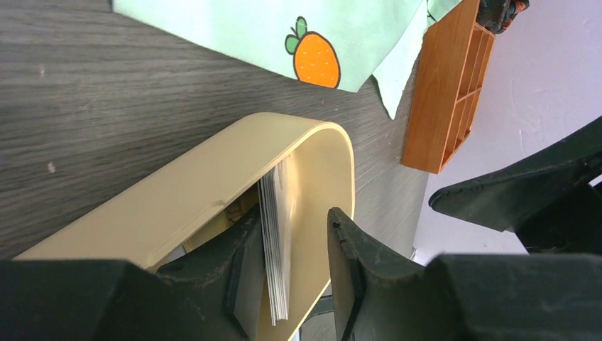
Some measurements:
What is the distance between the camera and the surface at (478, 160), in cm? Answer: 58 cm, roughly.
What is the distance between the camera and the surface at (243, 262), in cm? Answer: 8 cm, roughly.
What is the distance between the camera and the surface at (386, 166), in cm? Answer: 36 cm, roughly.
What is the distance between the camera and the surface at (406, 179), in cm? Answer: 46 cm, roughly.
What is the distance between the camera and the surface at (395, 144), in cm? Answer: 37 cm, roughly.
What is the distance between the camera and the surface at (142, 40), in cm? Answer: 10 cm, roughly.
